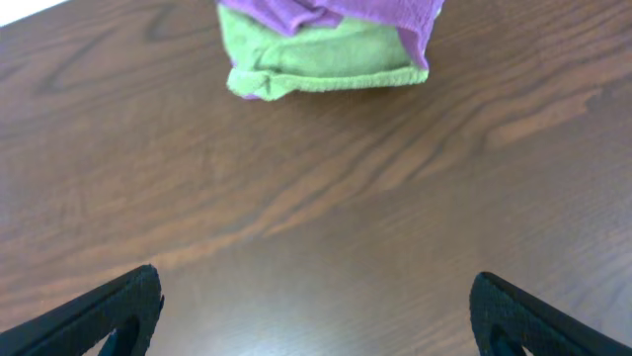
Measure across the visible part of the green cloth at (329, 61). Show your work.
Actual span ≈ 18.4 cm
Opposite edges: (226, 50), (427, 72)
Span in pixels = √((427 - 226)² + (72 - 50)²) = 202 px
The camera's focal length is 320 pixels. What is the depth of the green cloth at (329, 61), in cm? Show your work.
Distance = focal length × actual span / span in pixels = 320 × 18.4 / 202 = 29.1 cm
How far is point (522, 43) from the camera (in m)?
0.31
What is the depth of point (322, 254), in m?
0.29
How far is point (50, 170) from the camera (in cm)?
33.8
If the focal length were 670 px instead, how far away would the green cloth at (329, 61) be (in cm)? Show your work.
Distance = focal length × actual span / span in pixels = 670 × 18.4 / 202 = 61.0 cm
